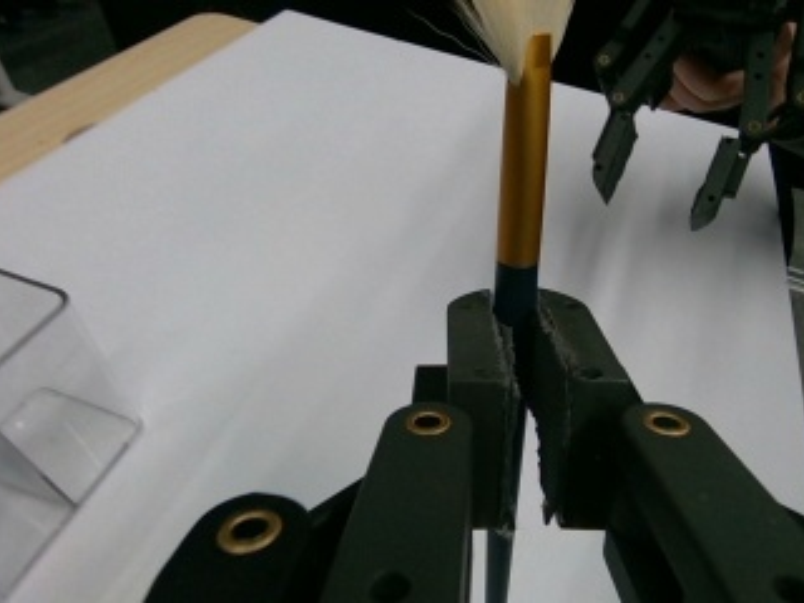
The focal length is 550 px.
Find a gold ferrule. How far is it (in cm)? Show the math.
Pixel: (526, 129)
Edges: (518, 267), (531, 39)
Span in pixels = √((531 − 518)² + (267 − 39)²) = 228 px
Physical span ≈ 3.6 cm
Depth = focal length × physical span / span in pixels = 550 × 3.6 / 228 = 8.7 cm
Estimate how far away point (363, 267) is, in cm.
33.1
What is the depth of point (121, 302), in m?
0.292
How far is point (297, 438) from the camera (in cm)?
25.3
